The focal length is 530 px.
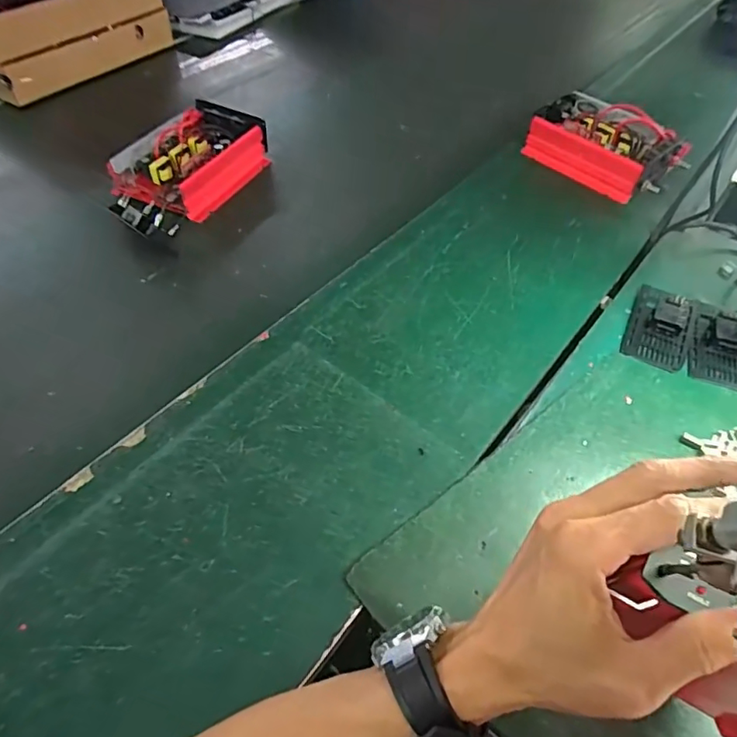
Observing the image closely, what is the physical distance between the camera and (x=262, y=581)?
45.5 centimetres

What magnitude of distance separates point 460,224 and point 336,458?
16.43 inches

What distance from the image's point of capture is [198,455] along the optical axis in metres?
0.519

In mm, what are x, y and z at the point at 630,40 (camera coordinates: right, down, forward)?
(635, -795, 1278)

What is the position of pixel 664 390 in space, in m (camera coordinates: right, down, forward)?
(0.336, 0.025, 0.599)

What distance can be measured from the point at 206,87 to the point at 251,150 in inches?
12.64

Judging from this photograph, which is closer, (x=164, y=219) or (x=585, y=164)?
(x=164, y=219)

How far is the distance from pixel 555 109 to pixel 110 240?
0.857 meters

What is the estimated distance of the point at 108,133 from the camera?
3.473 ft

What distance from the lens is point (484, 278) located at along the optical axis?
701 millimetres

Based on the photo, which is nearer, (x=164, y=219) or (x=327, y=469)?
(x=327, y=469)

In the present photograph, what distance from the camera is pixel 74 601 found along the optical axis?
0.439 m

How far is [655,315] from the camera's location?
64.7 cm

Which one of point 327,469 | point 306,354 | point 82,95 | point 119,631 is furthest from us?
point 82,95

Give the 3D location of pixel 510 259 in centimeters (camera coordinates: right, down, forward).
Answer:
(19.6, -15.1, 73.1)

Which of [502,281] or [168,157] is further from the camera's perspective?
[168,157]

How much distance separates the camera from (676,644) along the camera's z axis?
220 millimetres

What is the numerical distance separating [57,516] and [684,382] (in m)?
0.671

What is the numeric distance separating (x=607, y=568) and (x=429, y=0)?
165.5 cm

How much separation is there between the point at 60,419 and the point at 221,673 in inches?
25.73

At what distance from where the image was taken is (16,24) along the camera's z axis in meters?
0.839

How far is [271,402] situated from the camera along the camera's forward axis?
56.6 cm

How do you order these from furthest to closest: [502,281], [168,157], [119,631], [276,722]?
[168,157] > [502,281] > [119,631] > [276,722]
